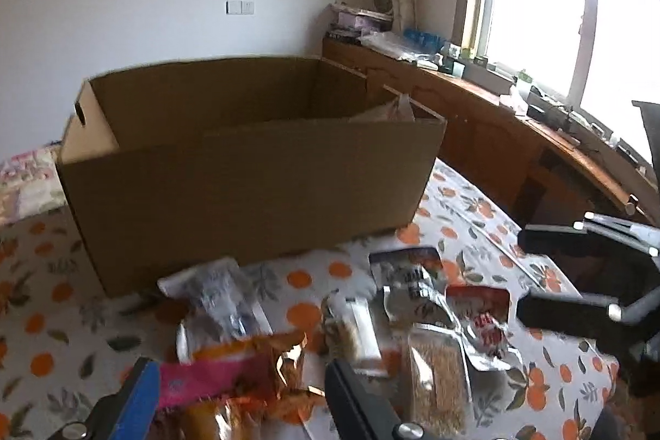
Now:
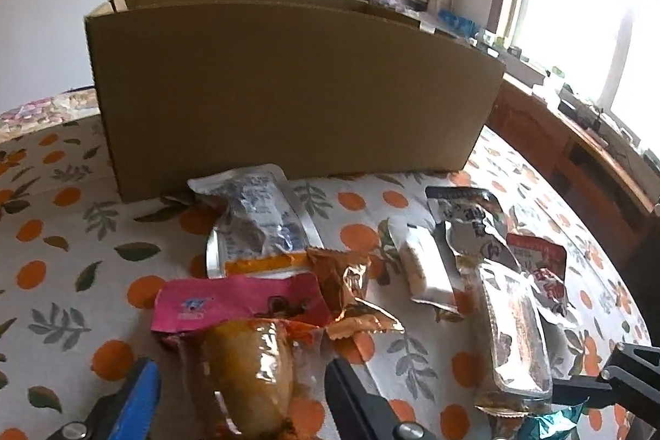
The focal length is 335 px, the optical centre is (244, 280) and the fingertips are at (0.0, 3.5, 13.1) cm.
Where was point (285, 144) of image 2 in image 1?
[240, 237]
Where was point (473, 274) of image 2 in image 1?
[404, 336]
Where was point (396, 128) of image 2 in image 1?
[338, 208]
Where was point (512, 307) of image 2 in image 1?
[438, 365]
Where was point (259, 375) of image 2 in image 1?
out of view
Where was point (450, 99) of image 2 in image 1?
[389, 171]
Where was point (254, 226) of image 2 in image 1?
[213, 321]
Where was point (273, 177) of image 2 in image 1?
[229, 270]
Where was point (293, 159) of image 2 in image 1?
[247, 248]
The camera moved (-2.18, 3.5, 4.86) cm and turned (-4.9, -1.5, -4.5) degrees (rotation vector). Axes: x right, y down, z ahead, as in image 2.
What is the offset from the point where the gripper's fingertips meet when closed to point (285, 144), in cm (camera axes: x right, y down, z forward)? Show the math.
In image 1: (240, 237)
Lens distortion: too large to triangulate
Estimated depth ~ 20.0 cm
Right of the camera ~ 2.6 cm
Down from the camera ~ -8.7 cm
Offset = (right, down, depth) - fingertips = (2.6, -8.7, 20.0) - (0.0, 3.5, 13.1) = (2.6, -12.2, 6.9) cm
Would the fingertips close on that exact spot? no
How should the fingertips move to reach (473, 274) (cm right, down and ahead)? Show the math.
In image 1: (404, 336)
Lens distortion: too large to triangulate
Estimated depth ~ 16.5 cm
Right of the camera ~ 13.6 cm
Down from the camera ~ -0.3 cm
Offset = (right, down, depth) - fingertips = (13.6, -0.3, 16.5) - (0.0, 3.5, 13.1) = (13.6, -3.8, 3.4) cm
Would the fingertips close on that exact spot? no
